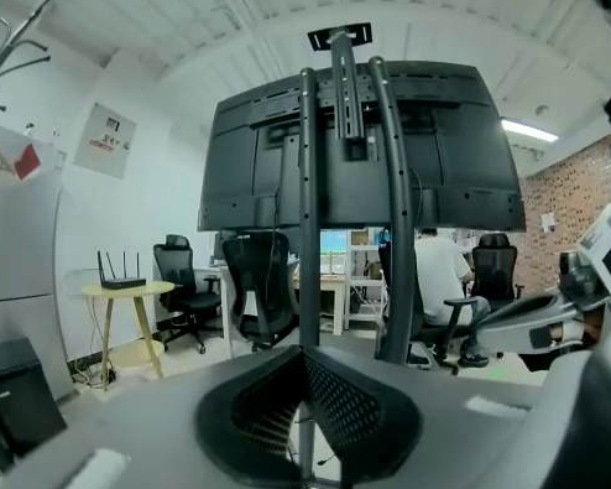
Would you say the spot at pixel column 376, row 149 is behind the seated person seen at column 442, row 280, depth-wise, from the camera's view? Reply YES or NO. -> NO
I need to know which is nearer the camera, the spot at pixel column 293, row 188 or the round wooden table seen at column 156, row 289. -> the spot at pixel column 293, row 188
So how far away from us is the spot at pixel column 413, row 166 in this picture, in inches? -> about 19.0 inches
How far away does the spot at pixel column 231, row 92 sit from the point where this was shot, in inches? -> about 75.0 inches
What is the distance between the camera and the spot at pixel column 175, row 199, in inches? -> about 73.0 inches
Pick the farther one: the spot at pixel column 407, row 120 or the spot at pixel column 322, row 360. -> the spot at pixel column 407, row 120
